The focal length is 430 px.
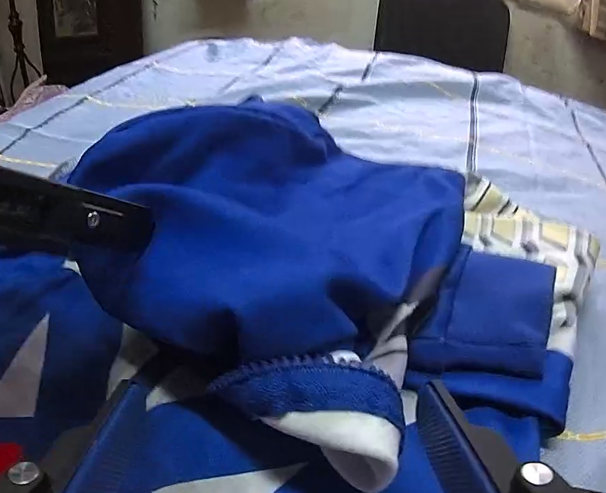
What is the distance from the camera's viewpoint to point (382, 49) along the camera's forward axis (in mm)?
1306

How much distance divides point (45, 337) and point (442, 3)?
141.1cm

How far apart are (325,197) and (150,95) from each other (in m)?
0.380

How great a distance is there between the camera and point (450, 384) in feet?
0.573

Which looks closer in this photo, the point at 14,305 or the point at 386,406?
the point at 386,406

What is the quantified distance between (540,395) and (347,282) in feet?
0.336

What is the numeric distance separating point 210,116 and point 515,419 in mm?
209

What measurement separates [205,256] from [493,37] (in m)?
1.363

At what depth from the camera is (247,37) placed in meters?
1.529

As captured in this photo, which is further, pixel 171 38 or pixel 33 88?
pixel 171 38

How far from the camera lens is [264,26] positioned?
4.874 feet

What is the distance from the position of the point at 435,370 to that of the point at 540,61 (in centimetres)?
138.3

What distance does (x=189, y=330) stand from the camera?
0.152m

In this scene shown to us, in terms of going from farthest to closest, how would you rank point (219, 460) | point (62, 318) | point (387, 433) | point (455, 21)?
point (455, 21)
point (62, 318)
point (219, 460)
point (387, 433)

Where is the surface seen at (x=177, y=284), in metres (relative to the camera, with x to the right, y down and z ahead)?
(-0.047, 0.014, 0.157)

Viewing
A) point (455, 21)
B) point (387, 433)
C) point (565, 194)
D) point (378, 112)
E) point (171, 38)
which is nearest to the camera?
point (387, 433)

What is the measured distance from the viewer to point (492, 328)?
0.589 feet

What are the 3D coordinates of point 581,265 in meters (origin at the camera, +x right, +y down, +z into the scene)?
(0.166, 0.008, 0.216)

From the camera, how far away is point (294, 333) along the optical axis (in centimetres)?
14.4

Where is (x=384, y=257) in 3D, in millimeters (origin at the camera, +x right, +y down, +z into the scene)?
(37, 5, 195)

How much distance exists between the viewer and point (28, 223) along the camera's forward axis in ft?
0.343

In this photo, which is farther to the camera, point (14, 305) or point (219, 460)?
point (14, 305)

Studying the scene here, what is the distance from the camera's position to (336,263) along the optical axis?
163 millimetres
